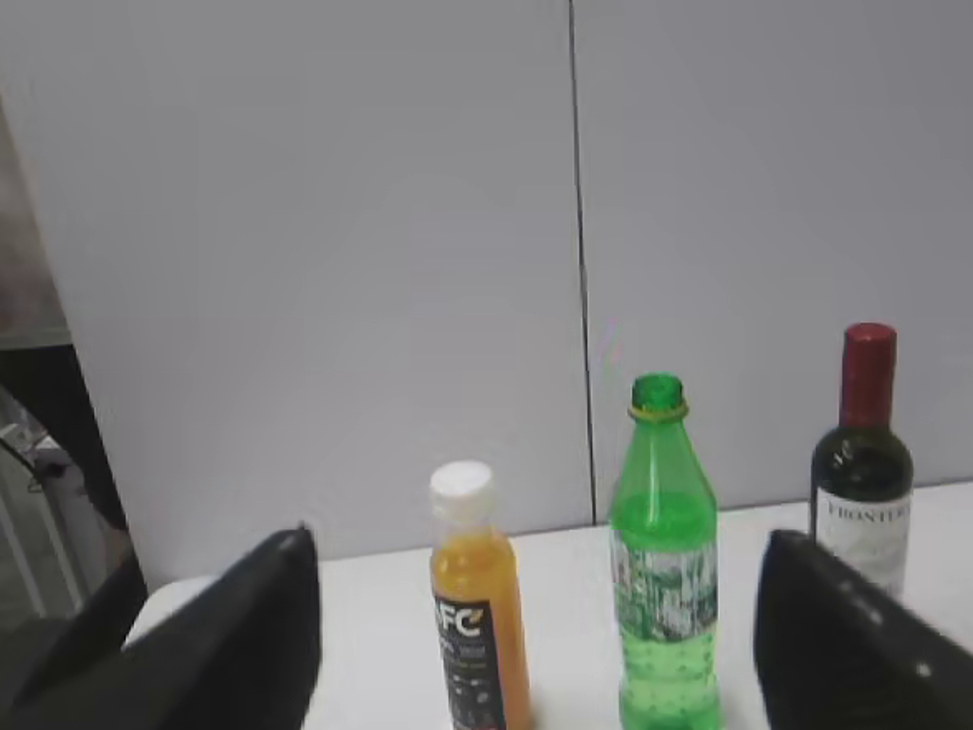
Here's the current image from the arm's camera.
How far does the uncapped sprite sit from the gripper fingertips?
Roughly 352 mm.
